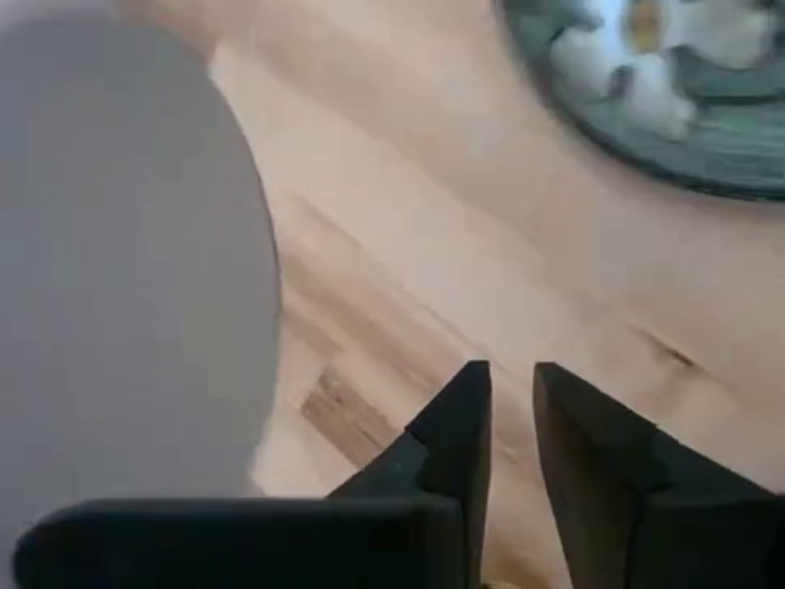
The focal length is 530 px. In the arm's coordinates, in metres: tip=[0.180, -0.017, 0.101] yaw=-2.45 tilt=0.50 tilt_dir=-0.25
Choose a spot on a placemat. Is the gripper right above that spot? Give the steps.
Placemat: pixel (94, 246)
Where the gripper would land: (580, 352)
Gap right in the image ≈ -0.259 m
Gap up in the image ≈ 0.053 m
Image right, in the arm's axes = (cos(yaw), sin(yaw)) = (cos(-2.45), sin(-2.45)) = (-0.770, -0.638)
Image up, in the arm's axes = (-sin(yaw), cos(yaw)) = (0.638, -0.770)
Move = gap right * image right + gap up * image up = -0.259 * (-0.770, -0.638) + 0.053 * (0.638, -0.770) = (0.233, 0.124) m
Goal = tip + move = (0.180, -0.017) + (0.233, 0.124) = (0.413, 0.107) m
Distance to move = sqrt(0.233^2 + 0.124^2) = 0.264 m
Lined up (within 0.02 m)? 0.264 >= 0.02, so no
